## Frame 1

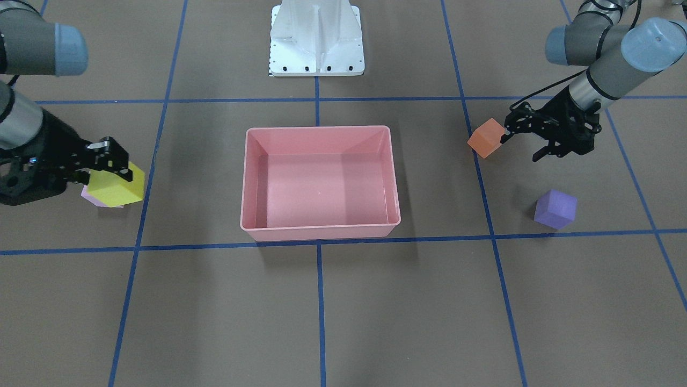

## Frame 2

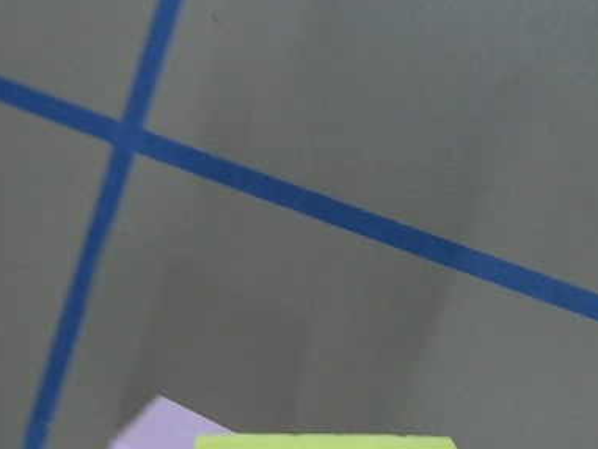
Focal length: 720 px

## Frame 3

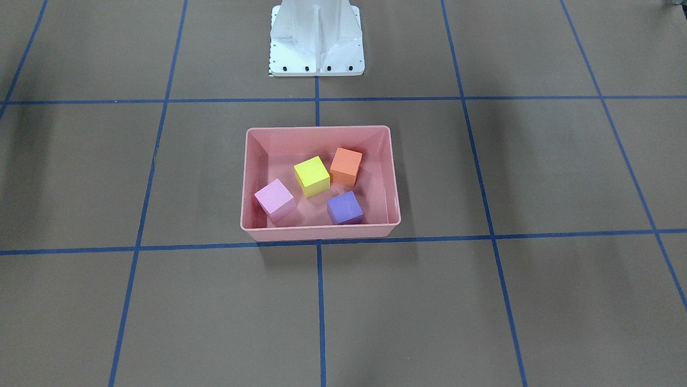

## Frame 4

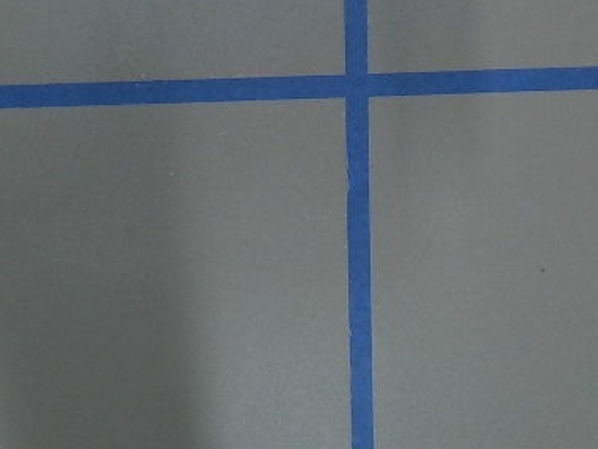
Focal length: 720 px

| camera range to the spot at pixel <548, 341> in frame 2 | 319 millimetres |
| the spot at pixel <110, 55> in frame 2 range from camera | 340 millimetres |
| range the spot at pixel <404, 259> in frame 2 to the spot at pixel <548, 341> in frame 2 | 71 millimetres |
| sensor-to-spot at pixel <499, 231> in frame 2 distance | 321 millimetres |
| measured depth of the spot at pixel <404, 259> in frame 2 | 326 millimetres |
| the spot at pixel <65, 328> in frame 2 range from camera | 344 millimetres |
